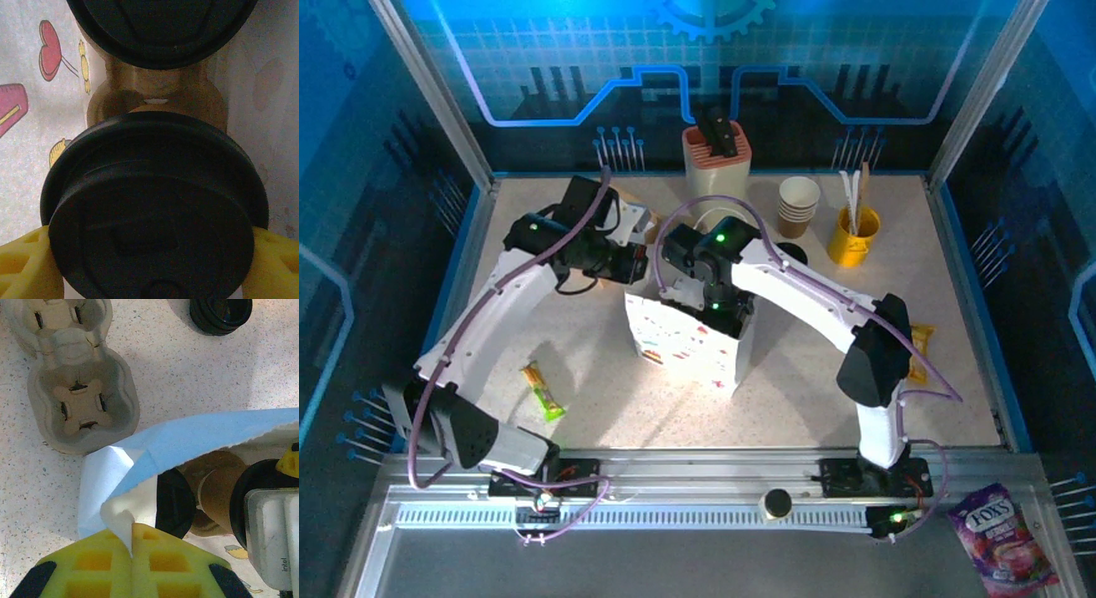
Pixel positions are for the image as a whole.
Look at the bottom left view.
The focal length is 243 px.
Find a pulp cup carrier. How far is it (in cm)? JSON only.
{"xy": [85, 405], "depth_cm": 28.1}
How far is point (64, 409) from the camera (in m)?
0.267
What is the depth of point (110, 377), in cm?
26.6
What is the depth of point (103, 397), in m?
0.289
